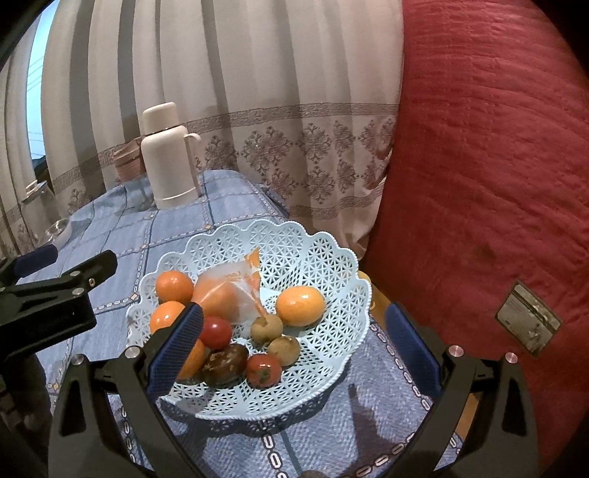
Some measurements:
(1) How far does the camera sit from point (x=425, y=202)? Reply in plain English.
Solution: The depth is 31.5 in.
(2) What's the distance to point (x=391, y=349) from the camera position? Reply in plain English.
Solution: Around 7.0 in.
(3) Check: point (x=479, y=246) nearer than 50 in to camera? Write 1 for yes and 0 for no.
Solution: 1
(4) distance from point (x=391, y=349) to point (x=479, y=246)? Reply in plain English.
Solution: They're about 27.2 in apart.
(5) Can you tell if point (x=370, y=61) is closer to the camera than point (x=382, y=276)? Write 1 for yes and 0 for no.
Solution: 1
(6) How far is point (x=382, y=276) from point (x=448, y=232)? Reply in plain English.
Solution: It comes to 17.8 in.
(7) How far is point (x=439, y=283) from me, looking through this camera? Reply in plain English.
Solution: About 29.9 in.
